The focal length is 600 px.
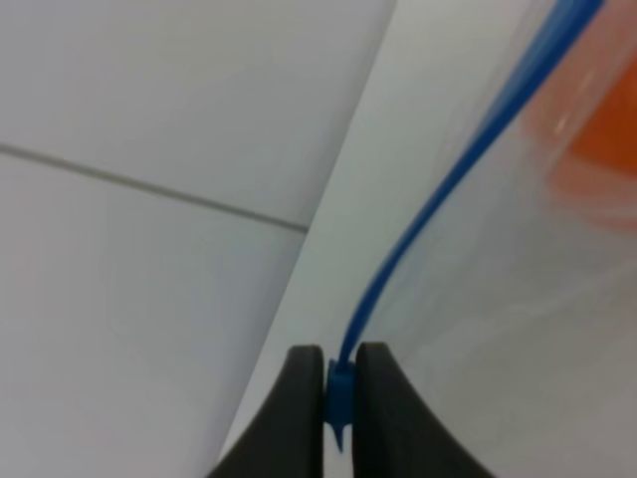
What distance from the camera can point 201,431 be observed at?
52.2cm

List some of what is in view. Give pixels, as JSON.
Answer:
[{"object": "blue zipper slider", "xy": [339, 393]}]

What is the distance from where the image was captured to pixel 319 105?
1.540 feet

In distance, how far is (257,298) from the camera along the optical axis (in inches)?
19.54

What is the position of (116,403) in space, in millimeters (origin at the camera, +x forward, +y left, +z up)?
(483, 159, -133)

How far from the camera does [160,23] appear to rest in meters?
0.42

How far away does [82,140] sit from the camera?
423mm

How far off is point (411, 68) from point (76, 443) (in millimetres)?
381

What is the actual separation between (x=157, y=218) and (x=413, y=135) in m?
0.20

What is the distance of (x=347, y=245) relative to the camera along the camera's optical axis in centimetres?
38.8

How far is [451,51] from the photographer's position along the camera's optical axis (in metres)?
0.35

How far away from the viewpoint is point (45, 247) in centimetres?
43.0

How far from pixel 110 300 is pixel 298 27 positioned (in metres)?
0.24

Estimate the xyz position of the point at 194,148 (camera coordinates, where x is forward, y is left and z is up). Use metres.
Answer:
(0.451, 0.091, 0.064)
